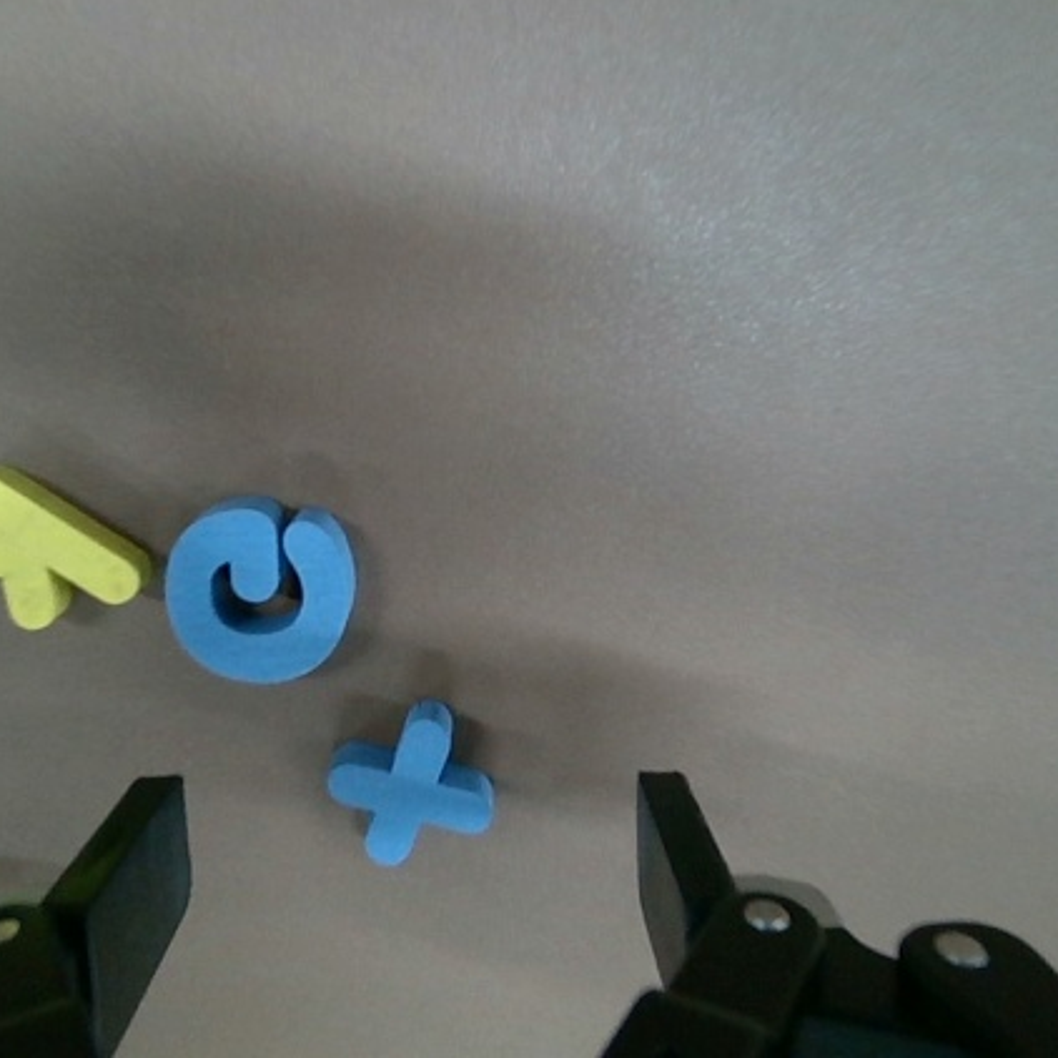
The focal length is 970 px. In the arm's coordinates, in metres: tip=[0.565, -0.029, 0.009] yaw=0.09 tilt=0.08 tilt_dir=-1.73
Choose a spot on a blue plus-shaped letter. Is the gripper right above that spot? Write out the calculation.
Blue plus-shaped letter: pixel (409, 780)
Where the gripper would land: (413, 790)
Offset right in the picture ≈ -0.001 m
Offset up in the picture ≈ 0.002 m
Picture right, in the arm's axes = (cos(yaw), sin(yaw)) = (cos(0.09), sin(0.09)) = (0.996, 0.090)
Picture up, in the arm's axes = (-sin(yaw), cos(yaw)) = (-0.090, 0.996)
Move = offset right × picture right + offset up × picture up = -0.001 × (0.996, 0.090) + 0.002 × (-0.090, 0.996) = (-0.001, 0.002) m
Target = tip + move = (0.565, -0.029) + (-0.001, 0.002) = (0.564, -0.027) m
Length of the move = √((-0.001)² + 0.002²) = 0.002 m
Lined up (within 0.02 m)? 0.002 < 0.02, so yes
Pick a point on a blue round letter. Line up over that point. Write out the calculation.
Blue round letter: pixel (256, 587)
Where the gripper would land: (413, 790)
Offset right in the picture ≈ -0.026 m
Offset up in the picture ≈ 0.037 m
Picture right, in the arm's axes = (cos(yaw), sin(yaw)) = (cos(0.09), sin(0.09)) = (0.996, 0.090)
Picture up, in the arm's axes = (-sin(yaw), cos(yaw)) = (-0.090, 0.996)
Move = offset right × picture right + offset up × picture up = -0.026 × (0.996, 0.090) + 0.037 × (-0.090, 0.996) = (-0.029, 0.035) m
Target = tip + move = (0.565, -0.029) + (-0.029, 0.035) = (0.536, 0.006) m
Length of the move = √((-0.029)² + 0.035²) = 0.045 m
Lined up to begin with (within 0.02 m)? 0.045 ≥ 0.02, so no
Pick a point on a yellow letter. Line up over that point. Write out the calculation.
Yellow letter: pixel (33, 552)
Where the gripper would land: (413, 790)
Offset right in the picture ≈ -0.062 m
Offset up in the picture ≈ 0.045 m
Picture right, in the arm's axes = (cos(yaw), sin(yaw)) = (cos(0.09), sin(0.09)) = (0.996, 0.090)
Picture up, in the arm's axes = (-sin(yaw), cos(yaw)) = (-0.090, 0.996)
Move = offset right × picture right + offset up × picture up = -0.062 × (0.996, 0.090) + 0.045 × (-0.090, 0.996) = (-0.066, 0.039) m
Target = tip + move = (0.565, -0.029) + (-0.066, 0.039) = (0.499, 0.010) m
Length of the move = √((-0.066)² + 0.039²) = 0.077 m
Lined up to begin with (within 0.02 m)? 0.077 ≥ 0.02, so no
